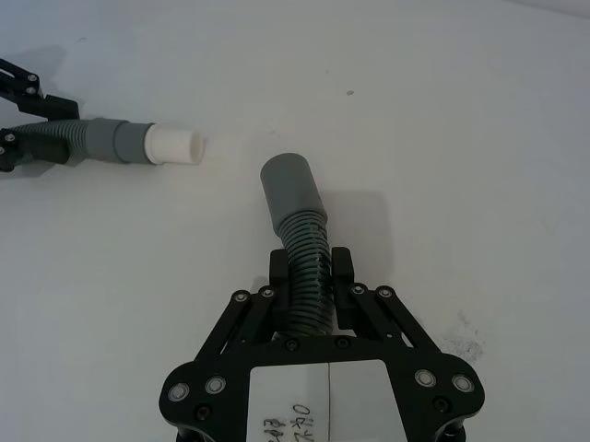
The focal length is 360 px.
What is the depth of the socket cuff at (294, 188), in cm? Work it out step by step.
True span ≈ 2.5 cm
Endpoints: (266, 197), (314, 182)
Apparent span = √((314 − 266)² + (197 − 182)²) = 50 px
Depth = focal length × true span / apparent span = 360 × 2.5 / 50 = 18.0 cm
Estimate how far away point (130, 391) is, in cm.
15.5
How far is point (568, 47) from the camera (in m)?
0.218
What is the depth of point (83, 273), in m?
0.184
